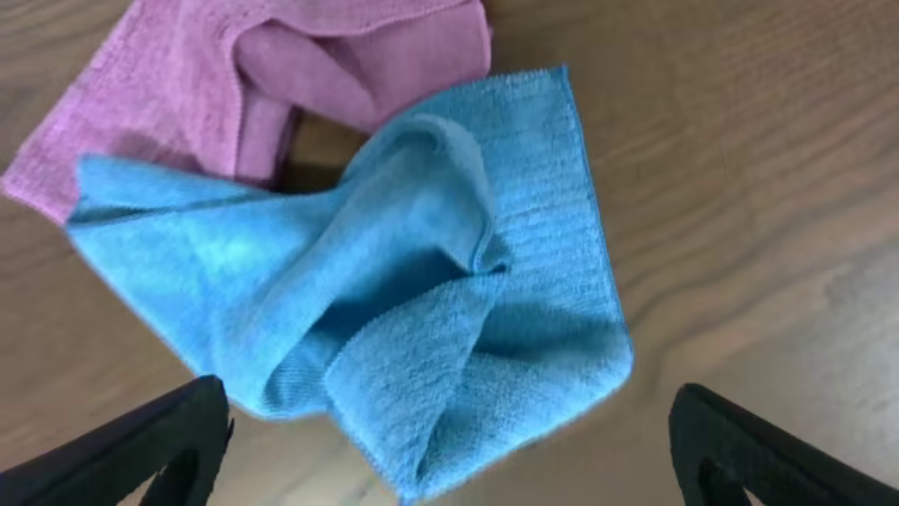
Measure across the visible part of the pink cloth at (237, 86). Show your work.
Real size ≈ 22.8 cm
Edges: (39, 123), (491, 39)
Size in pixels = sqrt((491 - 39)^2 + (123 - 39)^2) = 460 px
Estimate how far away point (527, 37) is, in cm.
24.7
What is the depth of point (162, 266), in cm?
21.7
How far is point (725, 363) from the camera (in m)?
0.232
